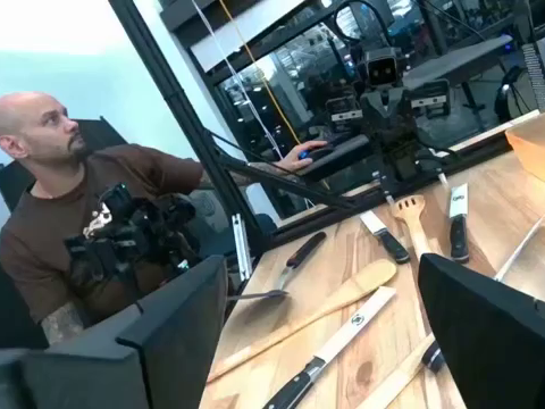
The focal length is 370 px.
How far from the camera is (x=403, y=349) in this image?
355 millimetres

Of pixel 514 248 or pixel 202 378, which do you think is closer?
pixel 202 378

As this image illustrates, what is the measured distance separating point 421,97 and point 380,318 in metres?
0.336

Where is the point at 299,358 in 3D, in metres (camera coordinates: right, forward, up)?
(0.032, 0.428, -0.180)

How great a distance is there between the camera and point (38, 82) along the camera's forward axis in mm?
2642

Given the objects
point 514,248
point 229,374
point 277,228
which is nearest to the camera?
point 514,248

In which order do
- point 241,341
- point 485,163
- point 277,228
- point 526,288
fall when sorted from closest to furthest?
point 526,288 < point 241,341 < point 485,163 < point 277,228

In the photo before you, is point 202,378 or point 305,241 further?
point 305,241

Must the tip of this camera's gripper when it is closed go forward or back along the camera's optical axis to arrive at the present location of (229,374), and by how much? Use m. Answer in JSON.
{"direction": "forward", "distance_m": 0.367}

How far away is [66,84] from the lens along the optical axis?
2.783m

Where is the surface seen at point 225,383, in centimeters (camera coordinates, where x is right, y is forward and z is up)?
(-5.8, 46.1, -22.3)

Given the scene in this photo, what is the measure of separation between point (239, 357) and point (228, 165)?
16.12 inches

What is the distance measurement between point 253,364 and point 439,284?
0.423 m

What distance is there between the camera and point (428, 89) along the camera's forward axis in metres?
0.535

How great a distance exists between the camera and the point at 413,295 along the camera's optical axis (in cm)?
42.1

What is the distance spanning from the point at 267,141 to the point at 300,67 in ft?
2.470

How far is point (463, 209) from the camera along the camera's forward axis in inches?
20.53

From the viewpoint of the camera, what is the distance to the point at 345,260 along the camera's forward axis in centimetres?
59.6

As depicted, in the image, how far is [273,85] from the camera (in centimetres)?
345.3

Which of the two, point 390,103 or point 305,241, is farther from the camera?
point 305,241

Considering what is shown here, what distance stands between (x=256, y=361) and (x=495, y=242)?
33.3 centimetres

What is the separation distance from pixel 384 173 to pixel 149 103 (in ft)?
9.374

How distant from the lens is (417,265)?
0.476m

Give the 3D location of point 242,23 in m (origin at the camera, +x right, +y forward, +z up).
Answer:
(-0.263, 3.261, 1.605)

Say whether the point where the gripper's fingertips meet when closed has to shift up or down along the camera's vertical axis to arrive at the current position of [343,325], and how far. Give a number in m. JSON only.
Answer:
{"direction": "down", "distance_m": 0.129}

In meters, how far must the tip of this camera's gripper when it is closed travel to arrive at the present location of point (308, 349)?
0.362

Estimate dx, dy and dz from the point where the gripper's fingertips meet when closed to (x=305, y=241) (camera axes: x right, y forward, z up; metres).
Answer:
(0.054, 0.665, -0.059)
